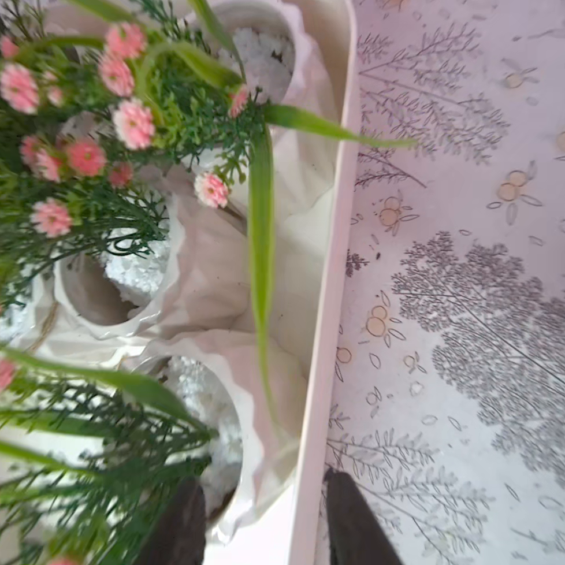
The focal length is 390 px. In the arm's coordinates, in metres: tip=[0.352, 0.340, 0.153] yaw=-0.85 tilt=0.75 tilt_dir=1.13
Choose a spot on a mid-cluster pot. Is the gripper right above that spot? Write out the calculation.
Mid-cluster pot: at (105, 301)
Where the gripper would land: (347, 428)
Offset right in the image ≈ -0.124 m
Offset up in the image ≈ 0.064 m
Image right, in the arm's axes = (cos(yaw), sin(yaw)) = (cos(-0.85), sin(-0.85)) = (0.660, -0.751)
Image up, in the arm's axes = (-sin(yaw), cos(yaw)) = (0.751, 0.660)
Move = offset right · image right + offset up · image up = -0.124 · (0.660, -0.751) + 0.064 · (0.751, 0.660) = (-0.034, 0.135) m
Goal = tip + move = (0.352, 0.340) + (-0.034, 0.135) = (0.318, 0.475) m
Distance to move = √((-0.034)² + 0.135²) = 0.139 m
Lined up (within 0.02 m)? 0.139 ≥ 0.02, so no
